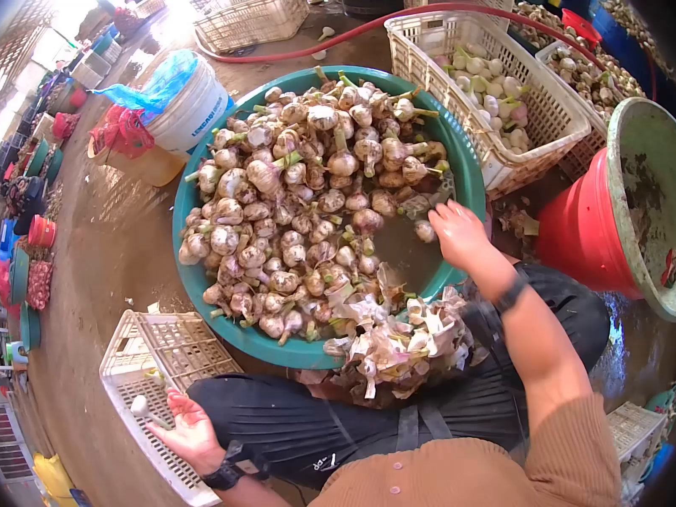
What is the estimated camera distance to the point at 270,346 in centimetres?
48.4

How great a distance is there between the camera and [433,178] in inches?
21.04

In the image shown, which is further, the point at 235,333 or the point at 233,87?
the point at 233,87

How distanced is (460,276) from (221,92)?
2.634ft

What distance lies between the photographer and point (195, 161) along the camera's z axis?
0.611 metres

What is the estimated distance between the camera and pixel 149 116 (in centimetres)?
44.1

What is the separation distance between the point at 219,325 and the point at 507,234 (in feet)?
2.621

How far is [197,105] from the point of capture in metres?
0.538

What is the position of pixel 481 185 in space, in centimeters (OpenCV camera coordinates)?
(30.0, -14.2, 46.8)

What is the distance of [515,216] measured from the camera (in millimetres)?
627

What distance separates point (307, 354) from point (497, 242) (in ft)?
1.951

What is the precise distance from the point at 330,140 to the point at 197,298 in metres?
0.472

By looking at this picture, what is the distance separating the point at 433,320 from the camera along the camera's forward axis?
408mm

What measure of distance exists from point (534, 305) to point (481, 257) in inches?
4.18

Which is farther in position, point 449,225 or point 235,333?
point 235,333

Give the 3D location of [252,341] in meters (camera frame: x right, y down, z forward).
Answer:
(-0.176, 0.182, 0.494)

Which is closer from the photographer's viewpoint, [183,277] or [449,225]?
[449,225]

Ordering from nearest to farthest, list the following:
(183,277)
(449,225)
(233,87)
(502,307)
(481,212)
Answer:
1. (502,307)
2. (449,225)
3. (481,212)
4. (183,277)
5. (233,87)

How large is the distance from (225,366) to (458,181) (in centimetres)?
78.6

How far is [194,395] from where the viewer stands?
1.181ft

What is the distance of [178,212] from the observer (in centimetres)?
59.6

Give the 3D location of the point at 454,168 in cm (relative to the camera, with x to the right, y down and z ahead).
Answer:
(26.4, -19.0, 52.2)

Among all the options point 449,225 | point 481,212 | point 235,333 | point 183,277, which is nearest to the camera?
point 449,225
